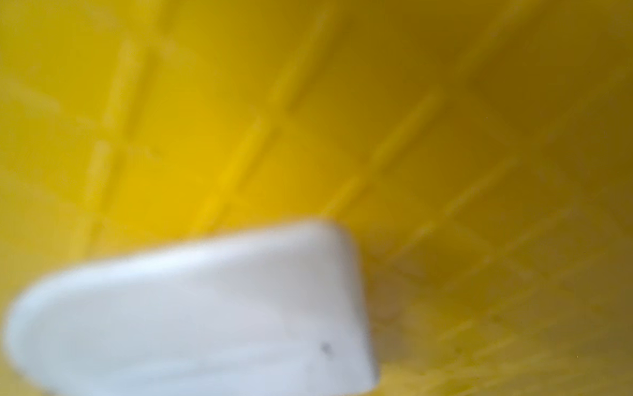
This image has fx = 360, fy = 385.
I want to know how far the spot at x=83, y=192 is from the spot at x=32, y=133. (Unit: cm)
Around 0.8 cm.
Is the spot at x=67, y=100 nearer than 7 cm to the camera or not?
Yes.
I want to know how far the spot at x=1, y=126 is from the camera. (Unit: cm)
Around 4.4 cm.
Report the depth value at the spot at x=45, y=185. (Unit: cm)
Around 4.8 cm.
i need the depth for the spot at x=83, y=192
(Unit: cm)
Around 4.8 cm.
Range to the spot at x=54, y=136? (Unit: cm)
Around 4.4 cm.
distance camera the spot at x=32, y=133
(Unit: cm)
Around 4.4 cm.
